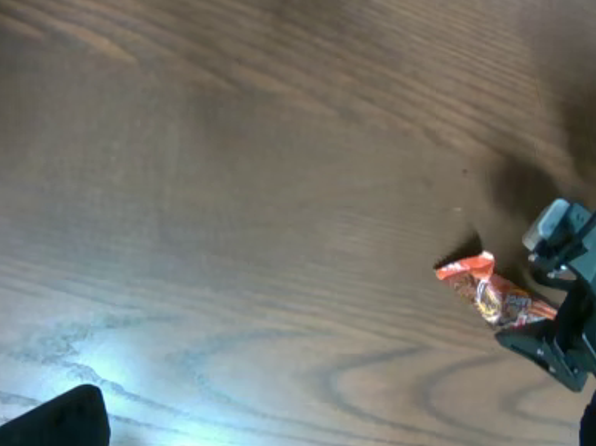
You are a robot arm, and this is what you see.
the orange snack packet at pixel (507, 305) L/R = right
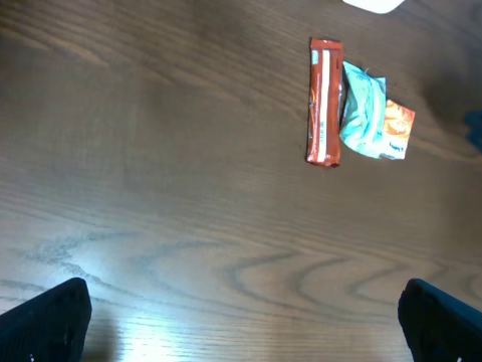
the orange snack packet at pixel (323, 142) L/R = right
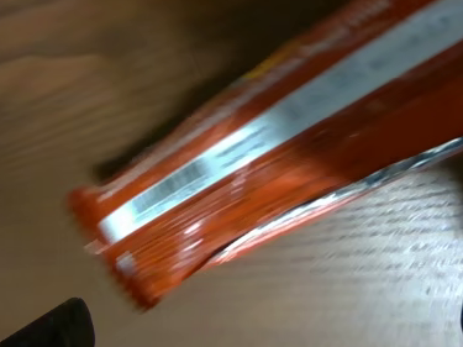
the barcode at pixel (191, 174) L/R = left
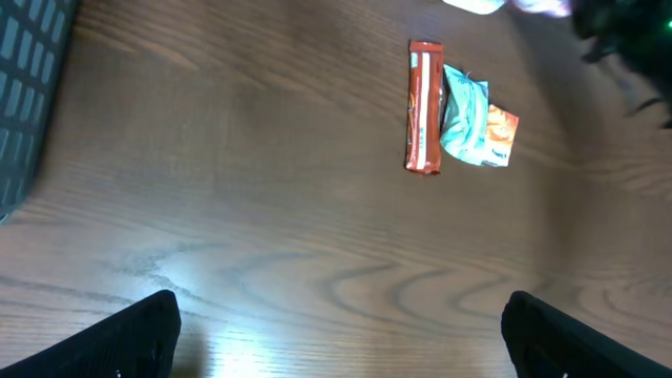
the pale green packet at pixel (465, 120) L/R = right
